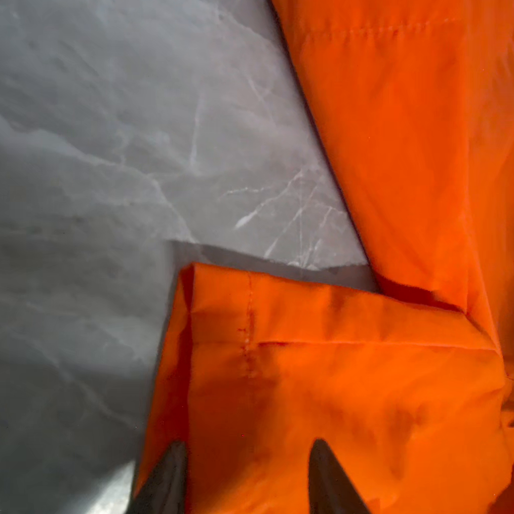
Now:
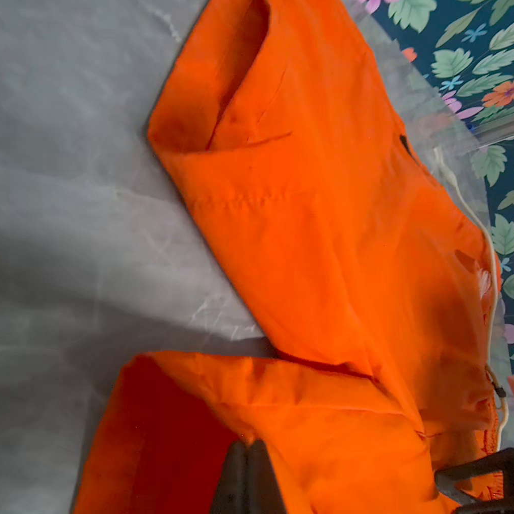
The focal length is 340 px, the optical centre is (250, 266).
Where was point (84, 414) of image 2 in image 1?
[179, 255]
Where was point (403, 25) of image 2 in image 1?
out of view
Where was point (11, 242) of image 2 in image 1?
[110, 43]
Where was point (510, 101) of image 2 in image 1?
out of view
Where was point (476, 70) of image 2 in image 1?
out of view
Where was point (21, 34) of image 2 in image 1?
out of view
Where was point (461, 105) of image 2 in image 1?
out of view
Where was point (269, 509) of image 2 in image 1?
on the gripper
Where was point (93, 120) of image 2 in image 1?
out of view
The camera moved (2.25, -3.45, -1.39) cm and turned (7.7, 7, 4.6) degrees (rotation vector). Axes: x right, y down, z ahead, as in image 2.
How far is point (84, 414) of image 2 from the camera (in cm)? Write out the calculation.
In image 1: (179, 255)
Lens distortion: small, but non-square pixels can throw off triangulation
Estimated depth ≈ 11.8 cm
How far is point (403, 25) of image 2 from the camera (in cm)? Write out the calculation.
In image 1: out of view, so can't triangulate
Estimated depth ≈ 42.0 cm
